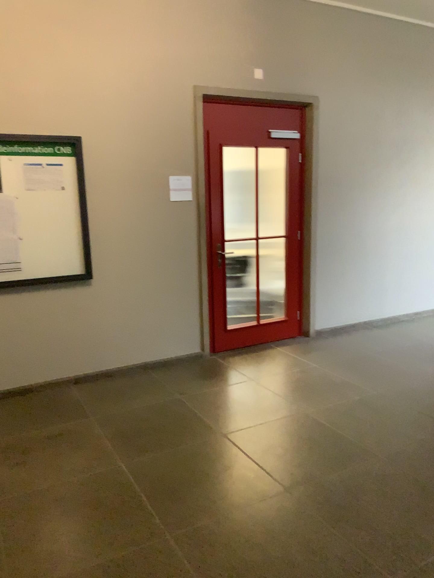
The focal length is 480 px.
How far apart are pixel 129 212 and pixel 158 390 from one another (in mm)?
1504

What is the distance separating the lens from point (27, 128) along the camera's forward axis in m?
3.58

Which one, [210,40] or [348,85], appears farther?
[348,85]

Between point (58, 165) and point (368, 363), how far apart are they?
313cm

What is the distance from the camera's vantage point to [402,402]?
3.51 meters

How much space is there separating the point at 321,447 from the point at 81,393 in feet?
6.28

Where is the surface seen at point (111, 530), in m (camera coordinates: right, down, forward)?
(-0.49, 1.15, 2.22)

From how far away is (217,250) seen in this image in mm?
4512

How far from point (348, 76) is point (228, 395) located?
11.3 ft

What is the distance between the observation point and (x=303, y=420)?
128 inches

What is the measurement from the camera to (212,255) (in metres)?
4.48

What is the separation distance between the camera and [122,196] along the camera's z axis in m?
4.01

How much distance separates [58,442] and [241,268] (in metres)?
2.45

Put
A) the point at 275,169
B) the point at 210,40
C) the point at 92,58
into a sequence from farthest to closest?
the point at 275,169 > the point at 210,40 > the point at 92,58

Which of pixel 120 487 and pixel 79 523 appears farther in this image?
pixel 120 487

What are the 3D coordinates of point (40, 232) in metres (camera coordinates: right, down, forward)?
(-1.36, -0.39, 3.72)

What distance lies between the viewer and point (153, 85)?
13.1ft

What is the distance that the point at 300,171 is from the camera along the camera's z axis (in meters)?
4.89

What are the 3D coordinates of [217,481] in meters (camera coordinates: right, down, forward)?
(0.01, 1.07, 2.59)

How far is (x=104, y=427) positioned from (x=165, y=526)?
1.11 metres

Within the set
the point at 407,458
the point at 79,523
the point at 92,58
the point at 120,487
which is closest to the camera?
the point at 79,523

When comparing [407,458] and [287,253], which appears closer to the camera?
[407,458]

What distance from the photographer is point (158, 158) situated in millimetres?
4113
